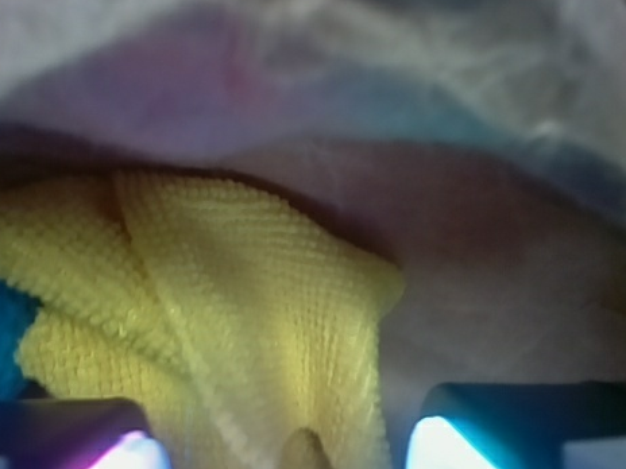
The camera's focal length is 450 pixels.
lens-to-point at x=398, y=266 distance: 10 cm
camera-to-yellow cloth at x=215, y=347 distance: 6 cm
